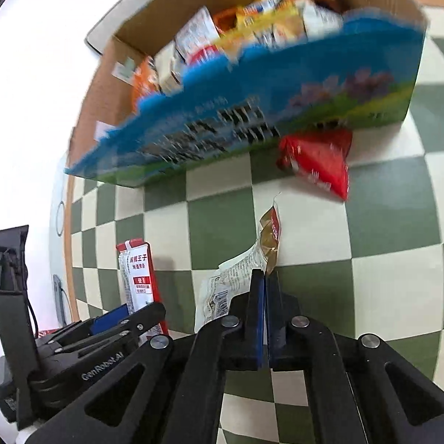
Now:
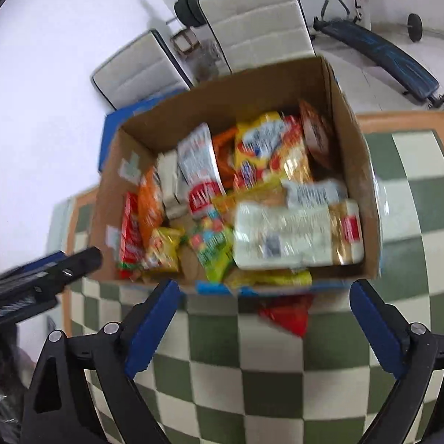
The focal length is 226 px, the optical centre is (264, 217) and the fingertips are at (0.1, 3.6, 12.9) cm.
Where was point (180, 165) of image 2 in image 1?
[178, 48]
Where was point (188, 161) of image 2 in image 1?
[186, 38]
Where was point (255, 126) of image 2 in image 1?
[257, 1]
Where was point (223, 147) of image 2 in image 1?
[223, 20]
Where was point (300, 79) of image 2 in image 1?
out of view
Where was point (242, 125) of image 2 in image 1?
[243, 5]
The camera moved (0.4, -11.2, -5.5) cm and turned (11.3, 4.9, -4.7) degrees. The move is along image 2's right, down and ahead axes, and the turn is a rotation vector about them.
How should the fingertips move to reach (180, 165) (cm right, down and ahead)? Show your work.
Same point in image 1: (178, 48)
Lens distortion: too large to triangulate
Estimated depth ≈ 30.6 cm
Right of the camera ≈ -12.1 cm
Down from the camera ≈ -7.5 cm
From the fingertips = (right, down, depth) - fingertips = (-12.1, -7.5, 30.6) - (0.1, 3.6, 12.9) = (-12.2, -11.1, 17.7) cm
Between the fingers? no
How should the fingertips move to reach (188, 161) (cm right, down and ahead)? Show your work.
Same point in image 1: (186, 38)
Lens distortion: too large to triangulate
Estimated depth ≈ 29.6 cm
Right of the camera ≈ -10.6 cm
Down from the camera ≈ -7.8 cm
From the fingertips = (right, down, depth) - fingertips = (-10.6, -7.8, 29.6) - (0.1, 3.6, 12.9) = (-10.7, -11.4, 16.7) cm
Between the fingers? no
